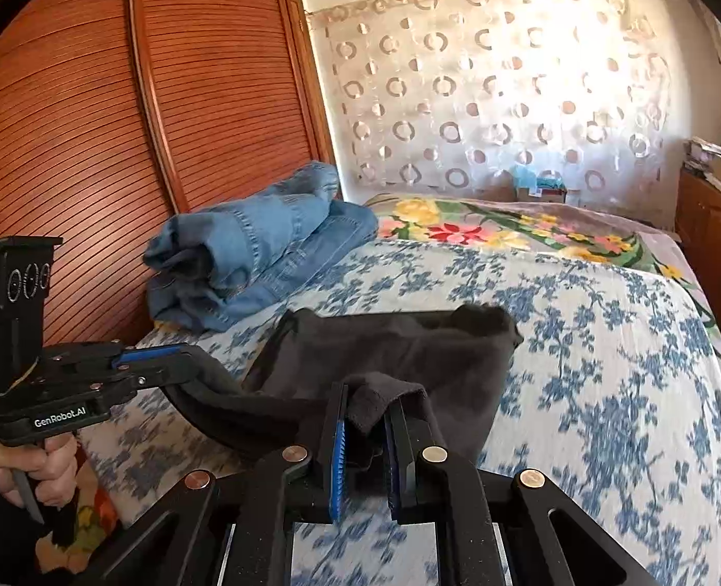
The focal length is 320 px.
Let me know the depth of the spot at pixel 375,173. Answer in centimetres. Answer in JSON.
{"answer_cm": 213.6}

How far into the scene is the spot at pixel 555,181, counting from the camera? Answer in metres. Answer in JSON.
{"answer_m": 1.547}

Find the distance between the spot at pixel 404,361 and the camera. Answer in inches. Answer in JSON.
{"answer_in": 9.4}

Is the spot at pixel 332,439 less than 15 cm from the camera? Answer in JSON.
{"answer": true}

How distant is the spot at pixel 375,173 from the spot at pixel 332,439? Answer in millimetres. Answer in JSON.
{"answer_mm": 2238}

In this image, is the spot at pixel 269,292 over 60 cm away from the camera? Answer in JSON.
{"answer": false}

